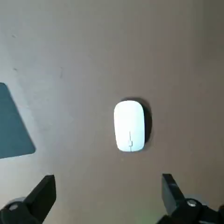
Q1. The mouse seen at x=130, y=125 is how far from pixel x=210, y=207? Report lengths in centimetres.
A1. Approx. 32.2 cm

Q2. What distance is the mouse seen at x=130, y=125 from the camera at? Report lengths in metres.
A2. Approx. 0.359 m

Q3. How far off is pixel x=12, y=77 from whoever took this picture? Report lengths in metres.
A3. Approx. 0.357 m

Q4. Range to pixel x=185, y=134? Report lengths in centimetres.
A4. Approx. 37.9 cm

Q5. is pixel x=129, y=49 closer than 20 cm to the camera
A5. No

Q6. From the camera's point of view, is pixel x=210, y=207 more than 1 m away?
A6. No

